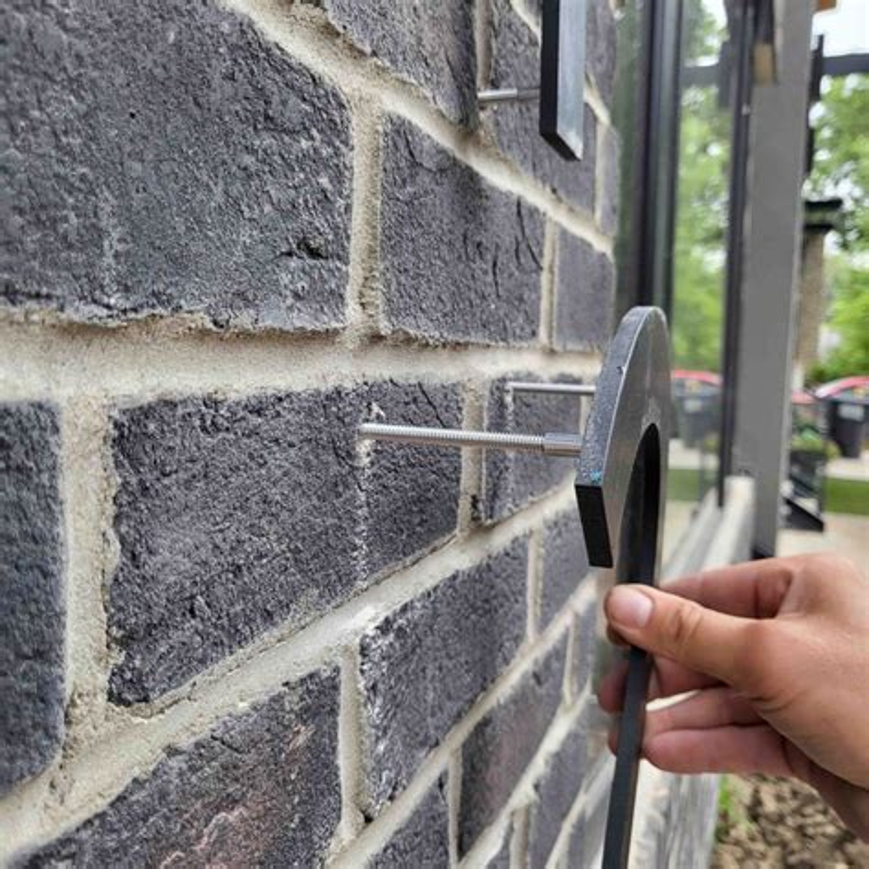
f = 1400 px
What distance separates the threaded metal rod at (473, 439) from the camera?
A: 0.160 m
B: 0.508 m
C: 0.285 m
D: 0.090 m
B: 0.508 m
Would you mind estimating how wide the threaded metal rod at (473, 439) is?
0.005 m
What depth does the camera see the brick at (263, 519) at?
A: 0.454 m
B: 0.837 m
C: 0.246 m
A: 0.454 m
